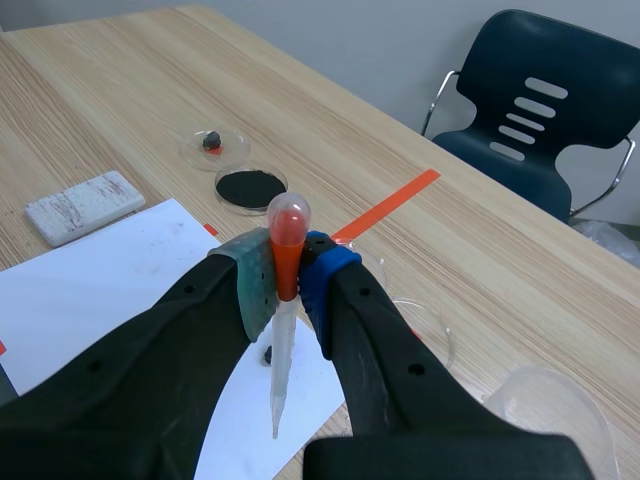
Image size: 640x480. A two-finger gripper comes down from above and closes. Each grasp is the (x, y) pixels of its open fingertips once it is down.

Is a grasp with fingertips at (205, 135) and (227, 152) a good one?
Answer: Yes

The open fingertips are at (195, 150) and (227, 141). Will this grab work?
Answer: Yes

